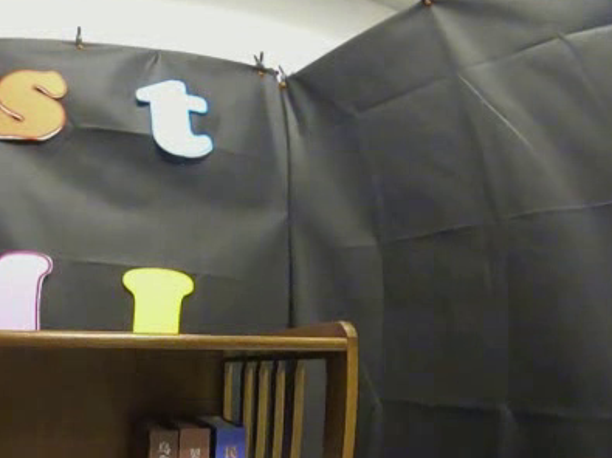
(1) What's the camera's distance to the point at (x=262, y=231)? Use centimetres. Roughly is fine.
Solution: 132
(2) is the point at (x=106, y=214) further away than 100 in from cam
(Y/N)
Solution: N.
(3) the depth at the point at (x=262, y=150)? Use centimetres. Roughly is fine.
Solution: 146
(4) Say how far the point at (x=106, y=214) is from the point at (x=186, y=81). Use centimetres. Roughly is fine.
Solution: 60
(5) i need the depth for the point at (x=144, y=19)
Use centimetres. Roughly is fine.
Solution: 156
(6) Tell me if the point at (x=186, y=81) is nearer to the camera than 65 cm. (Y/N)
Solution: N.
